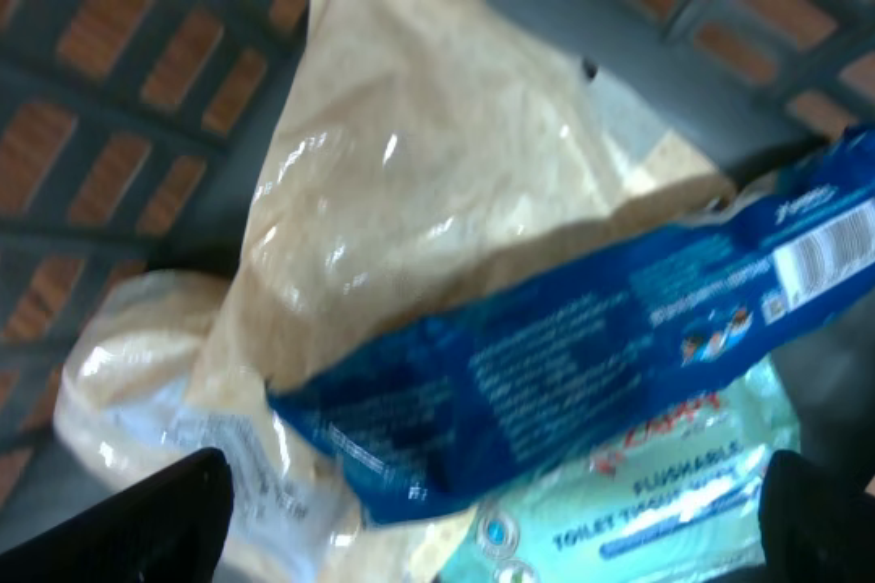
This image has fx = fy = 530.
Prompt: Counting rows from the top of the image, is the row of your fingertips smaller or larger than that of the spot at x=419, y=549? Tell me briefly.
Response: The row number is smaller for the fingertips.

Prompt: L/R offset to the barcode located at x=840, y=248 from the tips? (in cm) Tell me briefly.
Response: Close to 9.7 centimetres to the right.

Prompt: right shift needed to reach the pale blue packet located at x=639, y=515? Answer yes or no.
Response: yes

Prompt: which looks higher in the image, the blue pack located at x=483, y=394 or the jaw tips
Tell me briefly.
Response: The blue pack located at x=483, y=394 is higher in the image.

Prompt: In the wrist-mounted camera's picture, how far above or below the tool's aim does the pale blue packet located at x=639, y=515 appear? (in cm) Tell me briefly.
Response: Estimate: 5.8 centimetres down.

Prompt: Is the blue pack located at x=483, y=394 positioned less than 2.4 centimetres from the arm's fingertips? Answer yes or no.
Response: no

